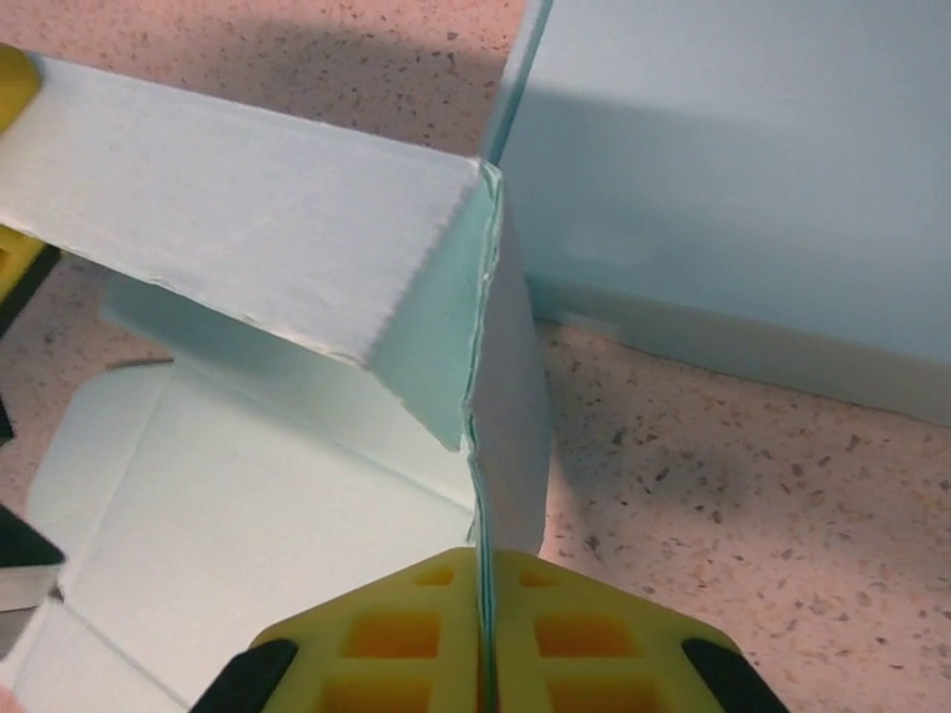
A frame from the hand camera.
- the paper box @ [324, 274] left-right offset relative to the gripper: Left: 2.6 cm.
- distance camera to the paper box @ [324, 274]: 9.3 cm.
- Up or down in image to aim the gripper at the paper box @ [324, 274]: Up.
